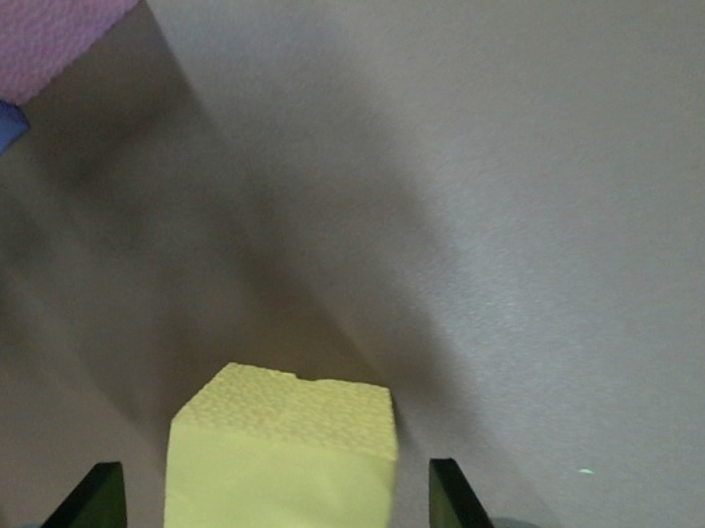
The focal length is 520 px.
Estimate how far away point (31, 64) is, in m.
0.17
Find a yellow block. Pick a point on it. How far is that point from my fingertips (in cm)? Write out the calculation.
Where the fingertips would meet: pixel (278, 467), depth ≈ 16.4 cm
Yellow block: pixel (280, 460), depth ≈ 12.5 cm
Ahead = object depth − fingertip depth = 12.5 − 16.4 = -3.9 cm
Right of the fingertips ≈ 0.3 cm
Down from the fingertips ≈ -1.6 cm
Distance = √(ahead² + right² + down²) = √((-3.9)² + 0.3² + (-1.6)²) = 4.2 cm
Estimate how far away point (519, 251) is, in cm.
17.2
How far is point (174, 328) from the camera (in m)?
0.19
